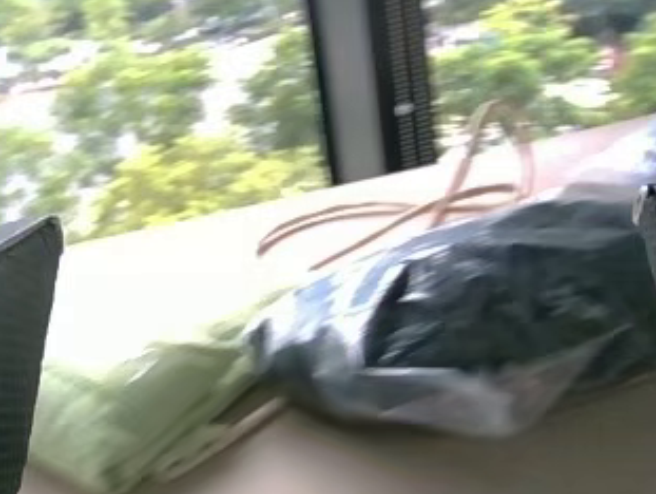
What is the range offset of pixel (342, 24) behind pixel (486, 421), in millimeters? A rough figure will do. ~697 mm
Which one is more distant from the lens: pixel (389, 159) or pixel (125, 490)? pixel (389, 159)
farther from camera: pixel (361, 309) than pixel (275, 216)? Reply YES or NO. NO
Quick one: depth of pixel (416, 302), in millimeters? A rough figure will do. ~336 mm
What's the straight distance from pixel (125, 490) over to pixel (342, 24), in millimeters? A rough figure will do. ~794 mm
